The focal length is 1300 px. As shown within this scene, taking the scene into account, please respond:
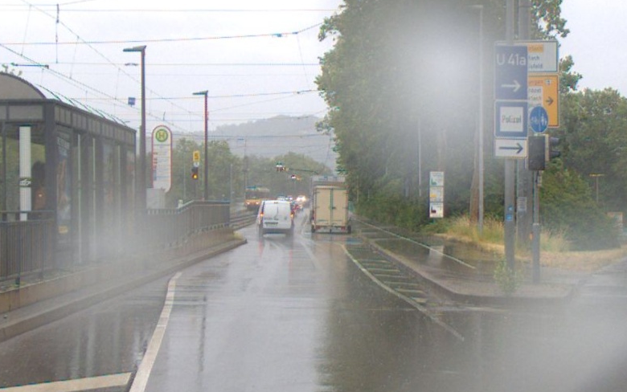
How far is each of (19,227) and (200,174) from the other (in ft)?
128

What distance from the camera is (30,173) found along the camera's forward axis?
65.7ft

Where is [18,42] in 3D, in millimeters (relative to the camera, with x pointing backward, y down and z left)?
(-15982, -1798, 3609)

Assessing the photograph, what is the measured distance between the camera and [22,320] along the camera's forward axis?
52.1 ft

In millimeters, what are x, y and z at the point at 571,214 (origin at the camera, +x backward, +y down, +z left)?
(-66681, 901, -13321)

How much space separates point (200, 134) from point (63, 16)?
133 feet

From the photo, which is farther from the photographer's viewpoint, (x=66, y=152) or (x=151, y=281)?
(x=151, y=281)

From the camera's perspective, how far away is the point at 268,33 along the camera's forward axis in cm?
2210

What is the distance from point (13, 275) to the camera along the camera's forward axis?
17.1 meters

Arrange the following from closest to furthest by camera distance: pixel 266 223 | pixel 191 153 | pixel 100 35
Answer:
pixel 100 35 → pixel 191 153 → pixel 266 223

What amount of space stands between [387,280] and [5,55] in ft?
28.3

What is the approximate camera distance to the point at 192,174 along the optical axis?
185ft

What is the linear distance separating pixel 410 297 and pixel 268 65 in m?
4.49

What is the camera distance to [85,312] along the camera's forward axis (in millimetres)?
18613

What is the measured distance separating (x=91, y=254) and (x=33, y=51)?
718 cm

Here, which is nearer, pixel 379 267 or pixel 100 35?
pixel 100 35

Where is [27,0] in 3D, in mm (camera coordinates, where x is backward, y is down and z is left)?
(-15980, -2285, 3496)

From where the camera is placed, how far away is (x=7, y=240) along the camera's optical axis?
16587 millimetres

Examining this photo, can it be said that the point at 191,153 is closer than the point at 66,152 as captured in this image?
No

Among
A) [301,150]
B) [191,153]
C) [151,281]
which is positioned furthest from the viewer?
[191,153]

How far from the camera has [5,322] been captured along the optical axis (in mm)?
15369

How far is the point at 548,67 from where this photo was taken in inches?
1618

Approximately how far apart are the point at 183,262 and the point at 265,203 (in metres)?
31.3
